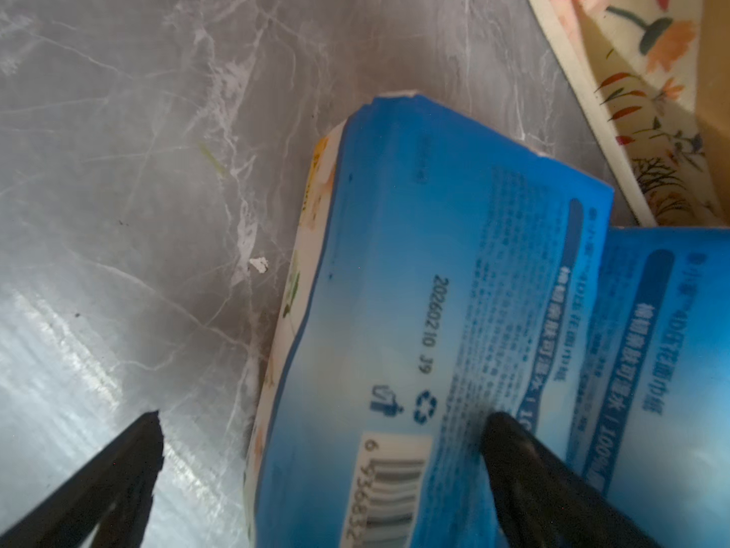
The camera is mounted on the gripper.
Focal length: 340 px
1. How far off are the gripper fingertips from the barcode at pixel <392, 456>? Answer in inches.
1.0 in
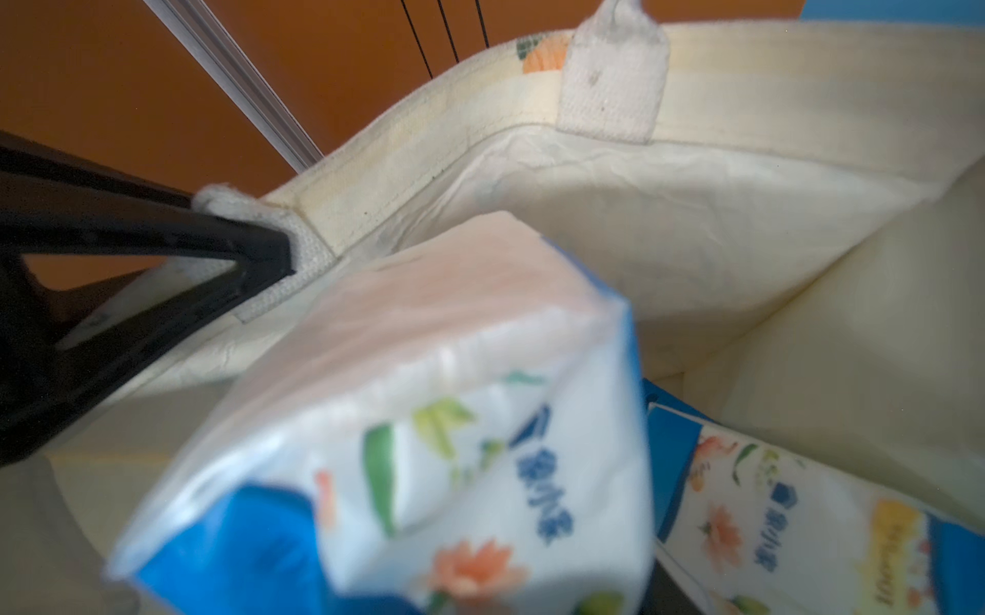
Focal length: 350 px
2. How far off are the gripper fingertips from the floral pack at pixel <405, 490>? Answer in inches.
2.0 in
